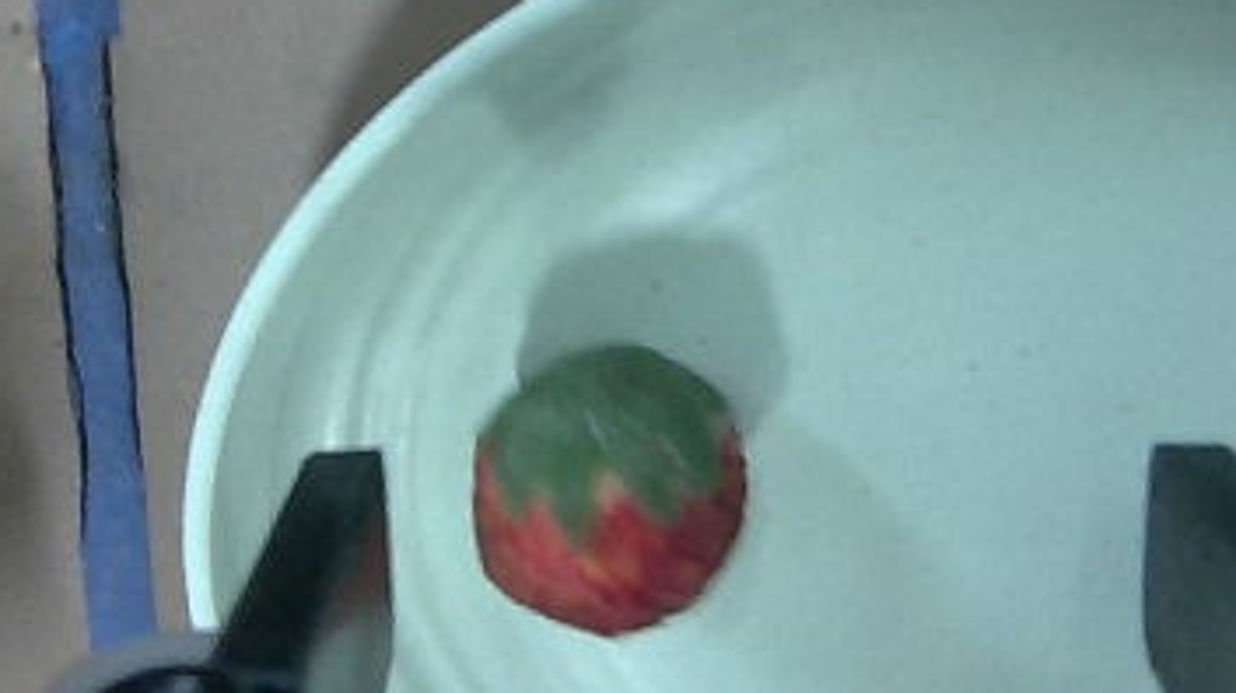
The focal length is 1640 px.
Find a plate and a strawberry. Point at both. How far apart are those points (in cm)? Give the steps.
Plate: pixel (1017, 162), depth ≈ 17.4 cm
Strawberry: pixel (610, 470), depth ≈ 17.2 cm
Gap in the image plane ≈ 5.4 cm
Depth gap = 17.4 - 17.2 = 0.2 cm
Total distance = √(gap in the image plane² + depth gap²) = √(5.4² + 0.2²) = 5.4 cm
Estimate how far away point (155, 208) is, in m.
0.196
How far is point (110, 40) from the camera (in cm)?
18.5
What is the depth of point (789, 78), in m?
0.167
